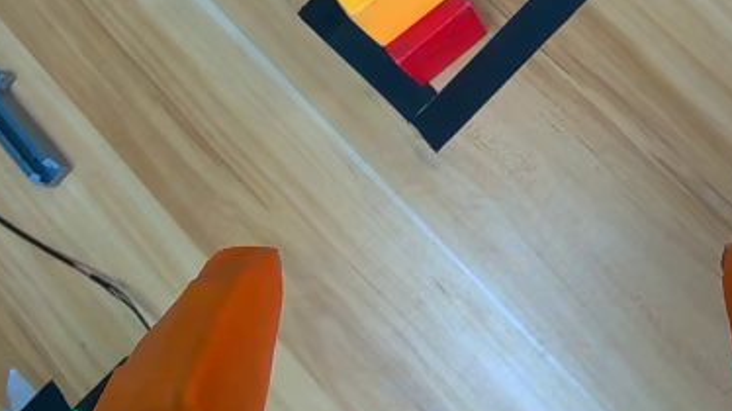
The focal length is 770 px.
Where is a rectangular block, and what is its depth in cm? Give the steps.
Location: (449, 32)
Endpoints: (403, 68), (475, 11)
Size in the image = √((475 - 403)² + (68 - 11)²) = 92 px
True size ≈ 4.0 cm
Depth = focal length × true size / size in the image = 770 × 4.0 / 92 = 33.5 cm
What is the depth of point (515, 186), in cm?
35.4
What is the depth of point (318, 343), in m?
0.370
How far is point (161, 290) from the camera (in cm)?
38.8
